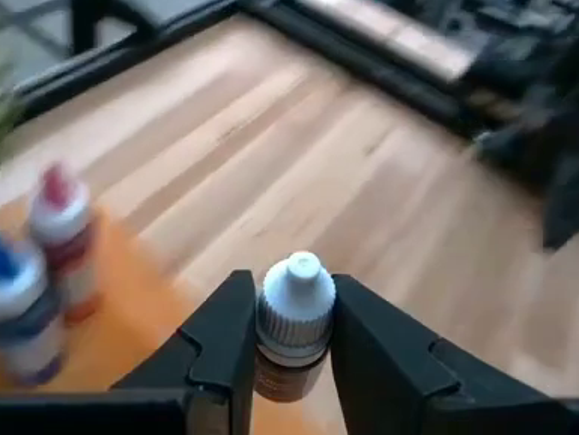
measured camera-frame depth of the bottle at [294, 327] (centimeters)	9.5
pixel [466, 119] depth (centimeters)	51.7
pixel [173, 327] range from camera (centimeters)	30.6
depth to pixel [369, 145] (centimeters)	47.6
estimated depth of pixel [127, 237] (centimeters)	33.9
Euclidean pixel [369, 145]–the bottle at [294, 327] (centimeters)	39.8
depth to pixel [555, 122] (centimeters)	30.4
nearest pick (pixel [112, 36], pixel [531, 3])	pixel [112, 36]
